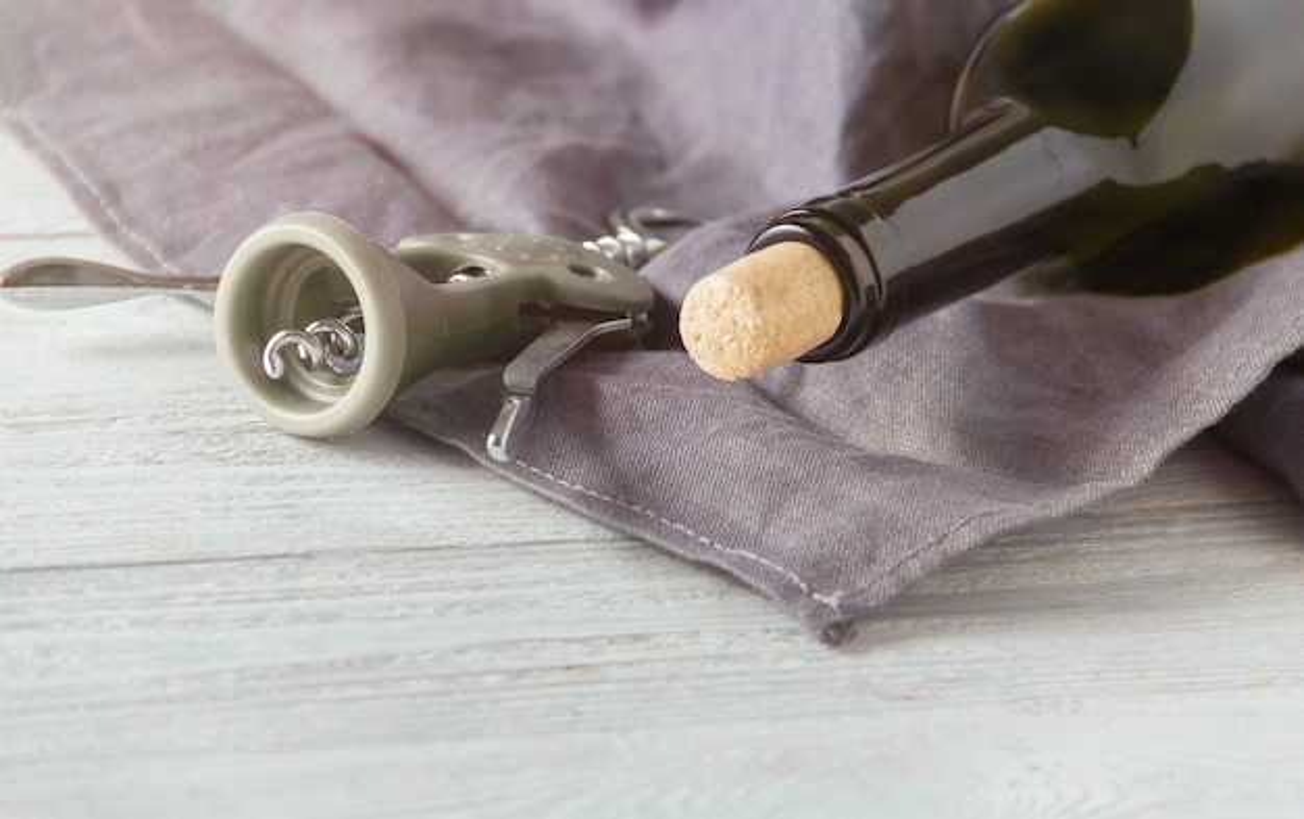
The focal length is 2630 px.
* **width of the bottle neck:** 2.8 cm
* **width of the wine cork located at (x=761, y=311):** 1.9 cm
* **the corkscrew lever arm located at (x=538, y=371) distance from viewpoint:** 50.5 cm
